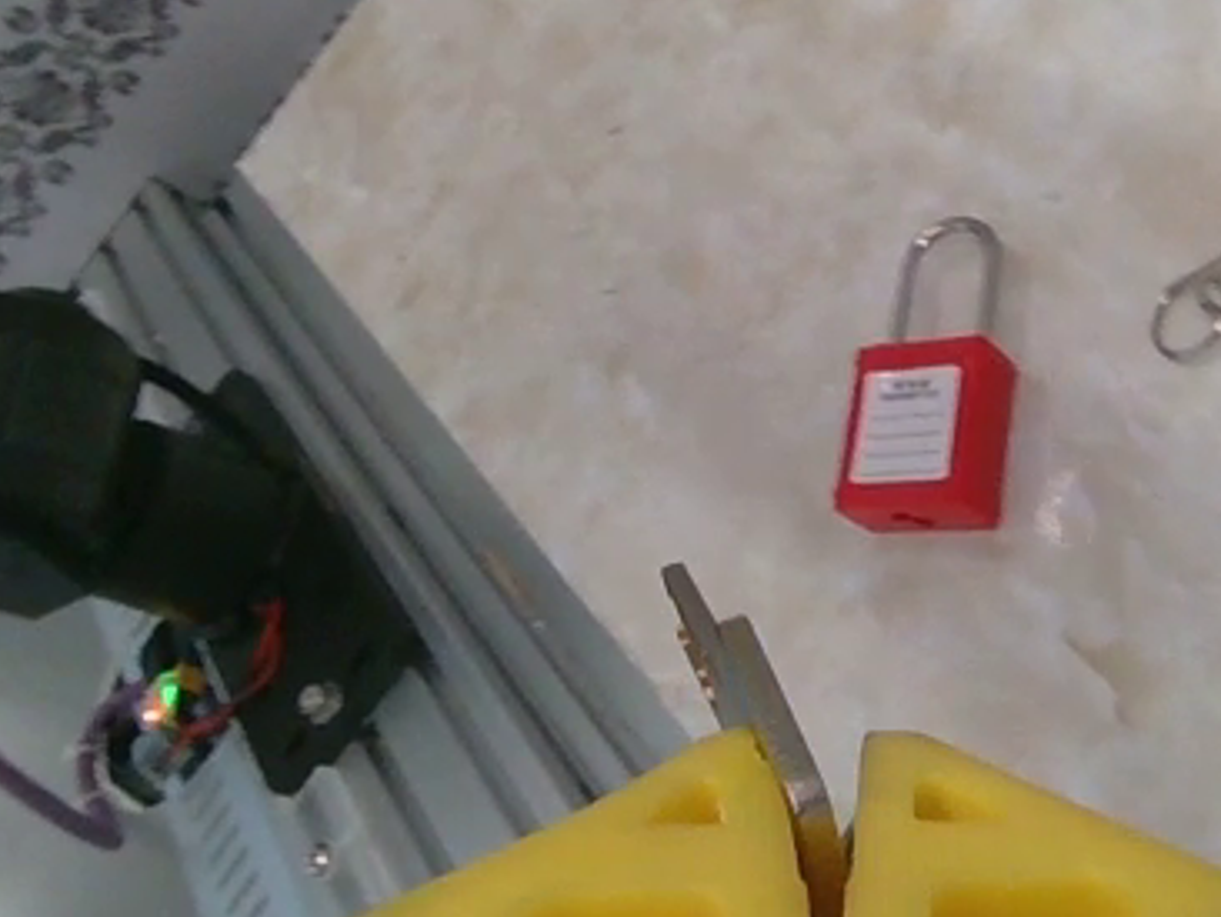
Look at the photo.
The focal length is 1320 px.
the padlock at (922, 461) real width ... 1.6 inches.
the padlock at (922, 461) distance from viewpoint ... 12.6 inches.
